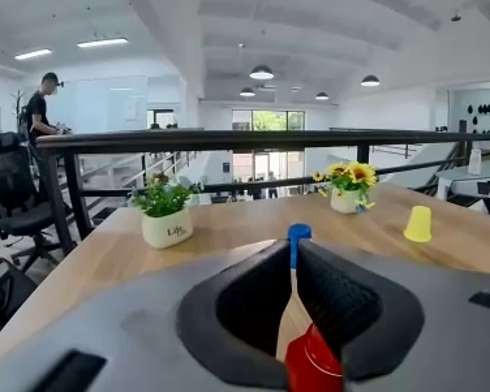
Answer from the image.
What distance is the surface at (366, 81) from the camera at?
a. 99 inches
b. 66 inches
c. 44 inches
d. 150 inches
Answer: d
Could you tell me how far apart the surface at (364, 188) and the white pot at (167, 228) really are?
a. 64 inches
b. 37 inches
c. 13 inches
d. 22 inches
Answer: d
Is it the white pot at (167, 228) or the surface at (415, 95) that's farther from the camera?
a. the white pot at (167, 228)
b. the surface at (415, 95)
Answer: b
Okay, the surface at (415, 222) versus the surface at (364, 188): which one's closer to the camera?
a. the surface at (415, 222)
b. the surface at (364, 188)
Answer: a
Of the surface at (387, 286) and the surface at (318, 219), which lies nearer to the camera?
a. the surface at (318, 219)
b. the surface at (387, 286)
Answer: b
what's the real distance the surface at (146, 68) to the surface at (318, 219)
a. 211 inches
b. 342 inches
Answer: a
Quick check: how far is the surface at (415, 222) from the surface at (387, 286)?
a. 20 inches
b. 37 inches
Answer: a
How far away from the viewer does the surface at (146, 68) sit?
a. 160 inches
b. 81 inches
Answer: a
